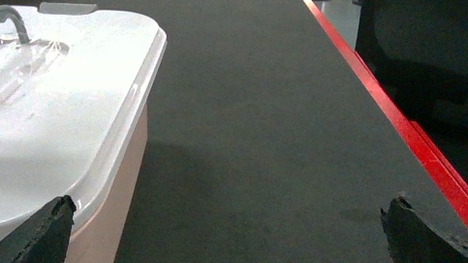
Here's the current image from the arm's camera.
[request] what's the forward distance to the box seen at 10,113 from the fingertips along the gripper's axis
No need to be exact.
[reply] It's 15 cm.
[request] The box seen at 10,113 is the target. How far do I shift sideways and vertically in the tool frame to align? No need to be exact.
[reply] To center the box seen at 10,113 on the tool axis, the gripper moves 14 cm left and 6 cm down.
